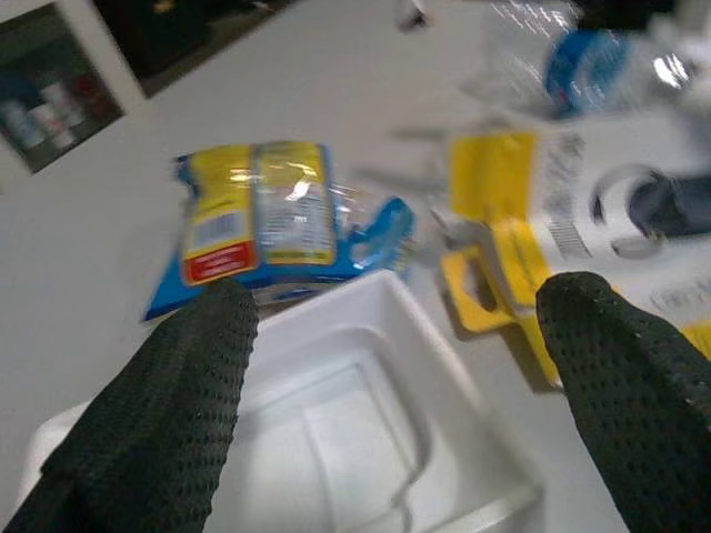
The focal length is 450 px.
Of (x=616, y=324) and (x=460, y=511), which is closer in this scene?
(x=616, y=324)

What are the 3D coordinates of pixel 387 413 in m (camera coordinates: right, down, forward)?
(0.010, 0.056, 0.172)

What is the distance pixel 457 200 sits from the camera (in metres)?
0.20

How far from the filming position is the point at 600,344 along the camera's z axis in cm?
7.8

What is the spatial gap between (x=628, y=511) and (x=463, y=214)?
0.471 feet

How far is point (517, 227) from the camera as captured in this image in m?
0.20

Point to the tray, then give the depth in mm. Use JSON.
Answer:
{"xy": [333, 432], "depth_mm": 173}

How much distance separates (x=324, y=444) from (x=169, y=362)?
117 mm

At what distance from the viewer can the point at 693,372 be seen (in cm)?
6.2

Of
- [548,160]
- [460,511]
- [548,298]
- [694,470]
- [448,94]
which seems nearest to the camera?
[694,470]

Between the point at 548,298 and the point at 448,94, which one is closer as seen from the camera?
the point at 548,298

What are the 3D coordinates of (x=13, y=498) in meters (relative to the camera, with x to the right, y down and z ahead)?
(-0.145, 0.097, 0.187)

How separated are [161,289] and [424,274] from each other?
131 millimetres

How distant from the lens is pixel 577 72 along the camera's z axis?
0.911 feet

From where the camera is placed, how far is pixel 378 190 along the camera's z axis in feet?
0.96

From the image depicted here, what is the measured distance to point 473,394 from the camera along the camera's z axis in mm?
137

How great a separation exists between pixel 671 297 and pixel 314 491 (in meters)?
0.14

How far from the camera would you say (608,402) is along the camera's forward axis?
0.07m
